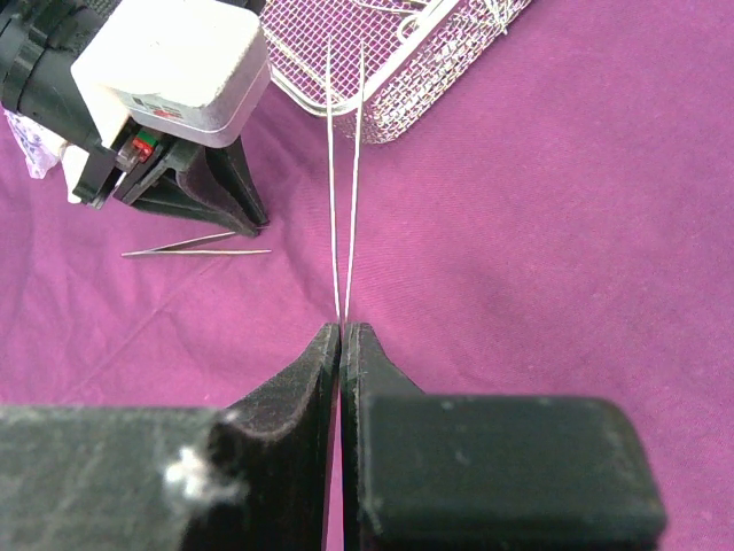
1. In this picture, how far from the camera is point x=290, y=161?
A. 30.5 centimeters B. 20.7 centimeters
A. 30.5 centimeters
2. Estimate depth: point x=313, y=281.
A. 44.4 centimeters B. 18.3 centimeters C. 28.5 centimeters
C. 28.5 centimeters
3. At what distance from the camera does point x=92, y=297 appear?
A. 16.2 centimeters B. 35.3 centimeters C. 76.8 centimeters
B. 35.3 centimeters
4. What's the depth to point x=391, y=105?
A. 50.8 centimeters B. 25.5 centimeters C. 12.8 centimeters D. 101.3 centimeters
B. 25.5 centimeters
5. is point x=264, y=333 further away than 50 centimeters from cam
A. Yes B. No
B. No
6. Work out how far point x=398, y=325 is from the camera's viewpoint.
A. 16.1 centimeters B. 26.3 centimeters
B. 26.3 centimeters
